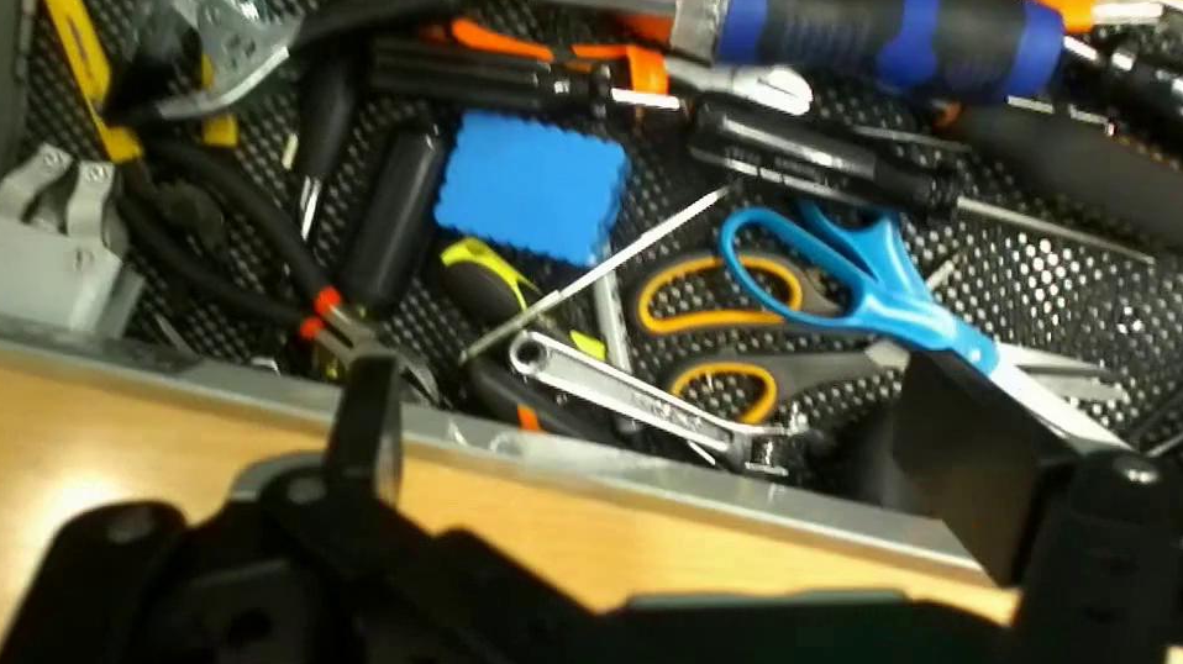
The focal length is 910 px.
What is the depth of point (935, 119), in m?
0.362
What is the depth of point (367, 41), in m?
0.376
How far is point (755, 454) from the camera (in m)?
0.393
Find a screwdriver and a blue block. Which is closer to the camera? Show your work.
Screwdriver: pixel (953, 41), depth ≈ 32.0 cm
Blue block: pixel (536, 177), depth ≈ 37.1 cm
Depths: 32.0 < 37.1
Answer: screwdriver
